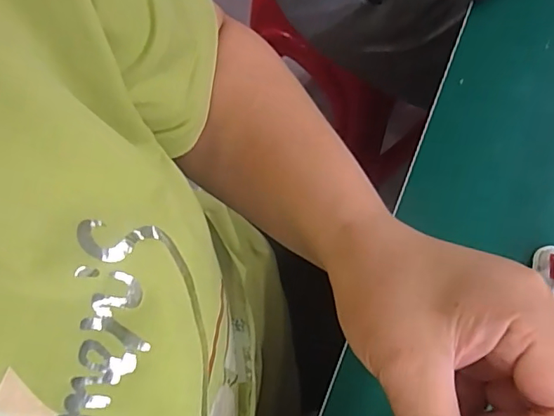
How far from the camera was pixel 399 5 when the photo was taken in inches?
22.45

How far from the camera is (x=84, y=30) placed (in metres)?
0.185

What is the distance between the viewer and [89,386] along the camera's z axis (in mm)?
197

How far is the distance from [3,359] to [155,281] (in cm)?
5.9

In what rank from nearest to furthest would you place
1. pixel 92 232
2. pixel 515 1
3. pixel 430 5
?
pixel 92 232 < pixel 515 1 < pixel 430 5

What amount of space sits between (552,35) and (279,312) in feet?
1.048

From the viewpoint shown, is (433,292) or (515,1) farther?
(515,1)

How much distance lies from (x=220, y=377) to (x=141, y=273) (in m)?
0.075

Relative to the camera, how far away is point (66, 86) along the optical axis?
18.7cm

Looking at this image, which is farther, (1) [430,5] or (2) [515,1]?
(1) [430,5]

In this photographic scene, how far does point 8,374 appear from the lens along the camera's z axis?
186 mm

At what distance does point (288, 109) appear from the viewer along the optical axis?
285 millimetres

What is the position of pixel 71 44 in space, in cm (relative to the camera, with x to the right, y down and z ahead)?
(-7.3, -5.8, 18.4)

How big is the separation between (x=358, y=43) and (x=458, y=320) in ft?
1.621

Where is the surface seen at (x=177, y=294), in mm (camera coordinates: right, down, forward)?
(-41, 36, 212)

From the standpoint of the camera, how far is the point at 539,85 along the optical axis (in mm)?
380

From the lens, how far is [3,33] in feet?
0.540

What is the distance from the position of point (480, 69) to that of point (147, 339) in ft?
1.034

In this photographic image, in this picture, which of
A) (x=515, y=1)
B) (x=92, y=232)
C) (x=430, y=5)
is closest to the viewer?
(x=92, y=232)

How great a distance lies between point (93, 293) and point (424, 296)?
127 mm

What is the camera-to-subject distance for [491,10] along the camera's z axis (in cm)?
39.7

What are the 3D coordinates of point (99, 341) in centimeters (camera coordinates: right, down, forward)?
(-6.9, 5.2, 19.8)
